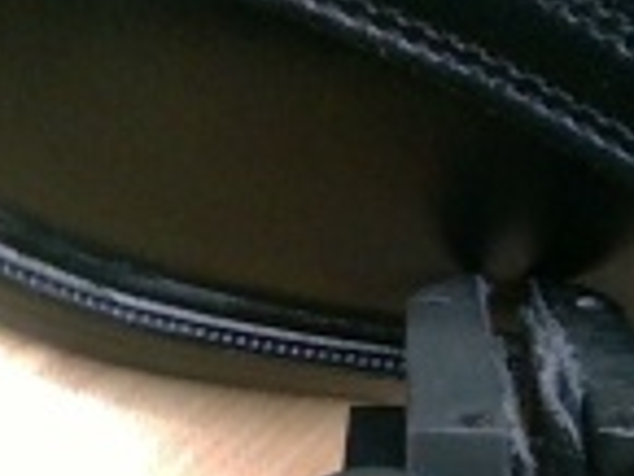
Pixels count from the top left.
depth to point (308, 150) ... 4.2 inches
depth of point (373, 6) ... 3.5 inches
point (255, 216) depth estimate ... 4.5 inches
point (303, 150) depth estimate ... 4.2 inches
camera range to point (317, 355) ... 4.4 inches
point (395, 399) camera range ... 4.3 inches
